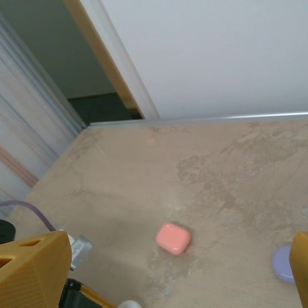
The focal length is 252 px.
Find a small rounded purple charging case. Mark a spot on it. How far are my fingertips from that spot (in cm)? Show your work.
Where the fingertips would meet: pixel (183, 248), depth ~ 9.4 cm
Small rounded purple charging case: pixel (283, 264), depth ~ 33.4 cm
Ahead = object depth - fingertip depth = 33.4 - 9.4 = 24.0 cm
Right of the fingertips ~ 13.8 cm
Down from the fingertips ~ 11.4 cm
Straight-line distance = sqrt(ahead**2 + right**2 + down**2) = sqrt(24.0**2 + 13.8**2 + 11.4**2) = 29.9 cm
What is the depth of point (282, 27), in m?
0.515
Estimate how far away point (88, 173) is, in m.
0.685
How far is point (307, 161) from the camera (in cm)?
46.1
